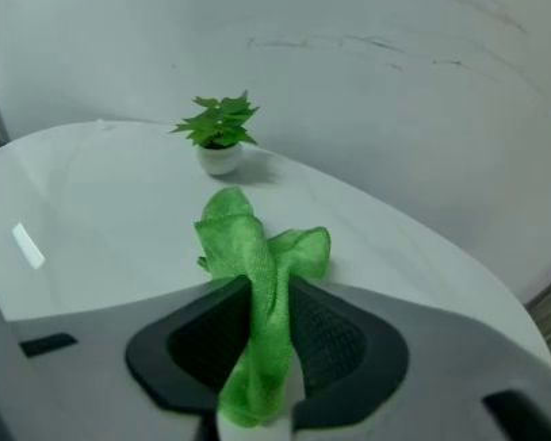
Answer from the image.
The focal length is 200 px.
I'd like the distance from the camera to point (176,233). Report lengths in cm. 19.8
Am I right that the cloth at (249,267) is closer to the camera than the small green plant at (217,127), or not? yep
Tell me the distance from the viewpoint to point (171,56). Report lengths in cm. 26.4
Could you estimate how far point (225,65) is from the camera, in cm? 25.7
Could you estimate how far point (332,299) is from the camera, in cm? 8.9
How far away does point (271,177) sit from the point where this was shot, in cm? 27.1
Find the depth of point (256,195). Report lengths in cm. 24.5
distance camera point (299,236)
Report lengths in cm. 14.4
